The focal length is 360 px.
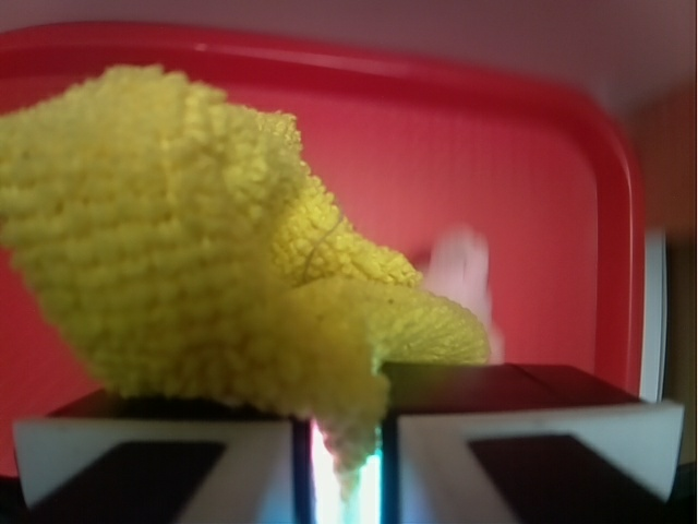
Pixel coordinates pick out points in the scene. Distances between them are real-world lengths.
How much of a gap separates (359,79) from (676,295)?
245 mm

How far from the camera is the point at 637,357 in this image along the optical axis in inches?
7.58

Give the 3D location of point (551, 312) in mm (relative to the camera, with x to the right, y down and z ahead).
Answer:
(129, 27, 206)

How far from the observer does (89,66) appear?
17.0 centimetres

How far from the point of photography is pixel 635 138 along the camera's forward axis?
0.669 feet

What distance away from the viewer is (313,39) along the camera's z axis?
0.186 metres

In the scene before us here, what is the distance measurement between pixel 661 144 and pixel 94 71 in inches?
12.35

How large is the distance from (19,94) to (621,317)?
35.4cm

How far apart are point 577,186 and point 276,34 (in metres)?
0.195

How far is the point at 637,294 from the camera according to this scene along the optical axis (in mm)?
195

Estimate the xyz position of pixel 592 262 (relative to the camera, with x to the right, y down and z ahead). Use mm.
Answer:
(160, -3, 212)

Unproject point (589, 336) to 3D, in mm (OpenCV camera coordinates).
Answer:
(157, 42, 210)

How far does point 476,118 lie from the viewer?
20.2cm

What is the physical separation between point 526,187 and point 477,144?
3.9cm

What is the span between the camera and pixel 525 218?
0.205 metres

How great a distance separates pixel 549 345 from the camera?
205 millimetres

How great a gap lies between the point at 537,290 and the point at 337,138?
0.470ft

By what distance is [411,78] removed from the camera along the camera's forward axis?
188 mm
